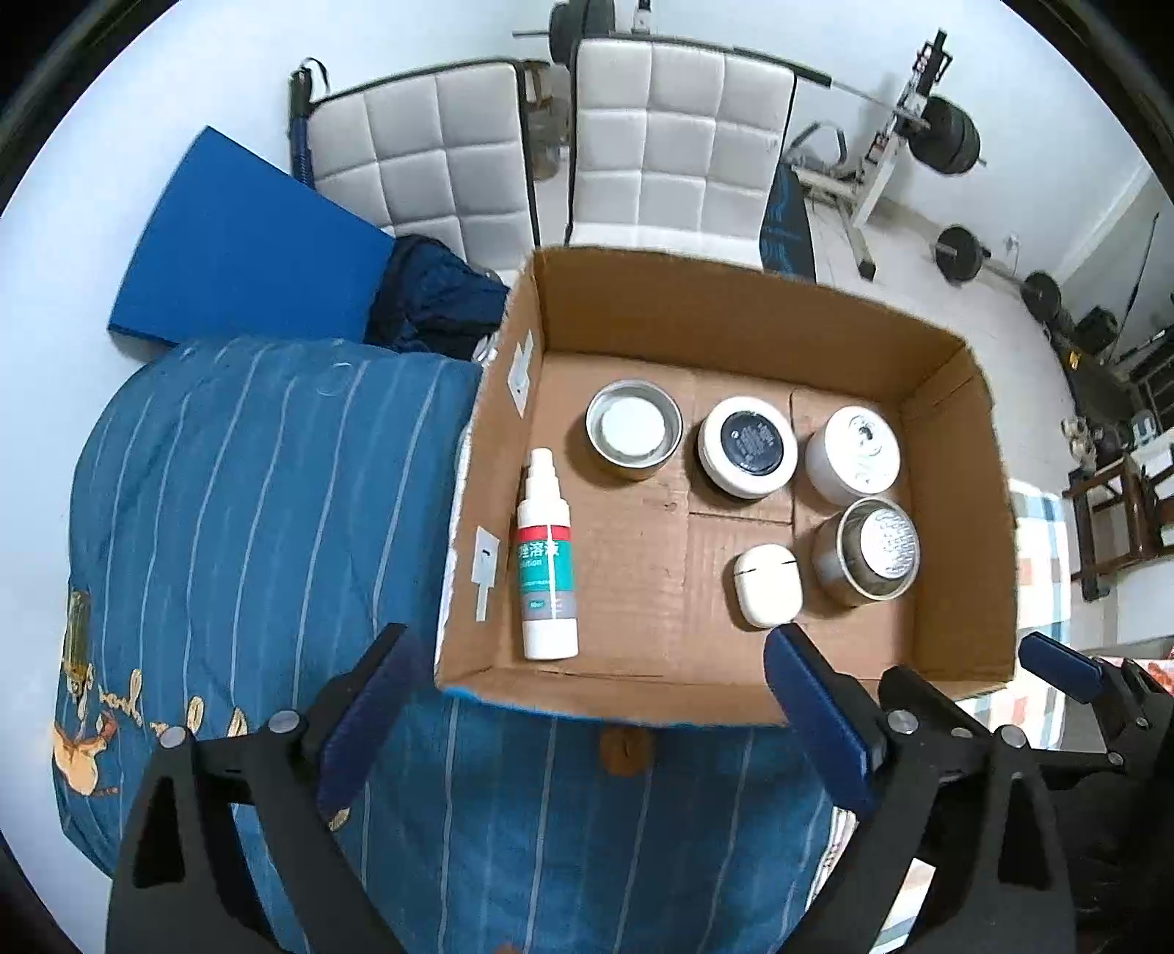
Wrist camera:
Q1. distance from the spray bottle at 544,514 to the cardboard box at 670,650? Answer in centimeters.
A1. It's about 12.1 cm.

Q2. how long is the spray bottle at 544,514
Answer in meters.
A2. 0.136 m end to end.

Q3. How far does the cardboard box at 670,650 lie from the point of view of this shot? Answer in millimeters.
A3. It's roughly 282 mm from the lens.

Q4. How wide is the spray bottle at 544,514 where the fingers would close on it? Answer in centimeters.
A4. 3.4 cm wide.

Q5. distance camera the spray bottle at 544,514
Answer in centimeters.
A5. That's 27.6 cm.

